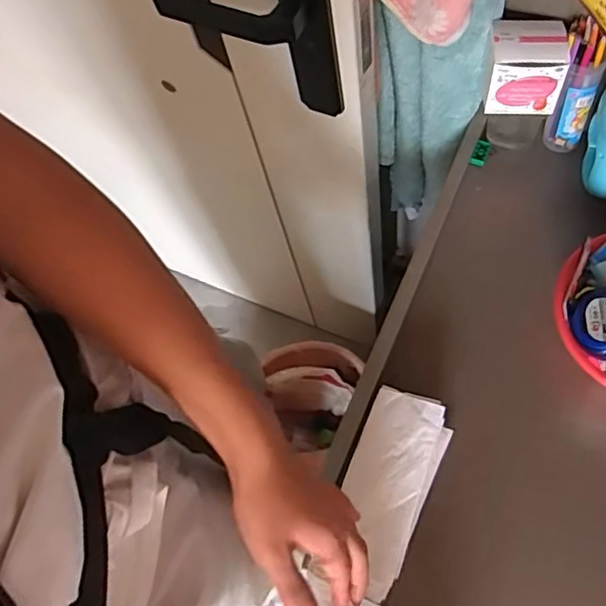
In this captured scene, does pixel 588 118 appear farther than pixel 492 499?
Yes

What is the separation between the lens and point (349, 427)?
1.859 ft

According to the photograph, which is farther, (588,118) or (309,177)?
(309,177)

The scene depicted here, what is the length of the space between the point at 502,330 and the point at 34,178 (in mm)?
471

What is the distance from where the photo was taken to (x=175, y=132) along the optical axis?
778 mm

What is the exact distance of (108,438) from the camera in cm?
36.8

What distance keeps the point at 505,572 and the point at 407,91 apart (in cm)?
51.1

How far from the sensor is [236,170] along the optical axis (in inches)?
31.29

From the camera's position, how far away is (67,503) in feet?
1.09

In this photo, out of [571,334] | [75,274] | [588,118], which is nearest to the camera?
[75,274]

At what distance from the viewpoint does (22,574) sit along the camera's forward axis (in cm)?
31.4

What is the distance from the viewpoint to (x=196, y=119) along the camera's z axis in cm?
74.0

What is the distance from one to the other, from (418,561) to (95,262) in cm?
37.9

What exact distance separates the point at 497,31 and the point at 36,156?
1.484 feet

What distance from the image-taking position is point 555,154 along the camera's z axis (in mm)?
664

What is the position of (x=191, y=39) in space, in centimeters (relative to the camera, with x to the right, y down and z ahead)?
(-11.9, -28.5, 62.3)

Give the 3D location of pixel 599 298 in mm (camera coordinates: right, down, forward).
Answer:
(278, -4, 515)

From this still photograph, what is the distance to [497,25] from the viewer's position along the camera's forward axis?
21.83 inches

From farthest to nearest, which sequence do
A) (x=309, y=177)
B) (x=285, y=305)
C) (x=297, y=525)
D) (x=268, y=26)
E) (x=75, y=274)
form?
(x=285, y=305)
(x=309, y=177)
(x=268, y=26)
(x=297, y=525)
(x=75, y=274)

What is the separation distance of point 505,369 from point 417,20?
0.37 metres

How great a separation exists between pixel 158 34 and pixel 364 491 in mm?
512

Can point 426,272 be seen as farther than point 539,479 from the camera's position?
Yes

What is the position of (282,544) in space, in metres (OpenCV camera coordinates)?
(-0.009, 0.152, 0.410)
